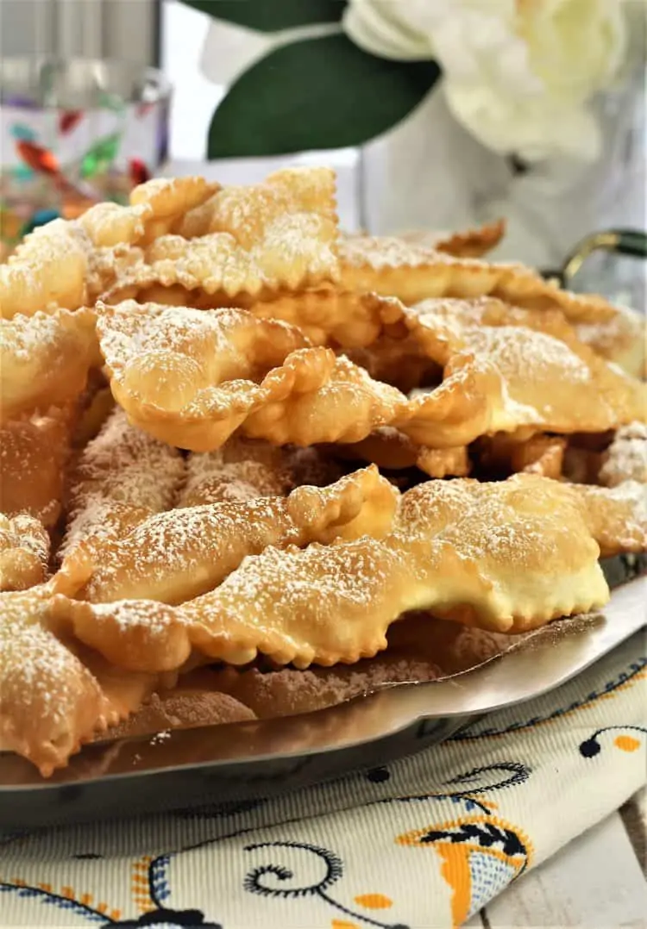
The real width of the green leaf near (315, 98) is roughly 3.9 centimetres.
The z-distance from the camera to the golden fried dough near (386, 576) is 39.6 centimetres.
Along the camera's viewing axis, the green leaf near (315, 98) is 70.6 centimetres out.
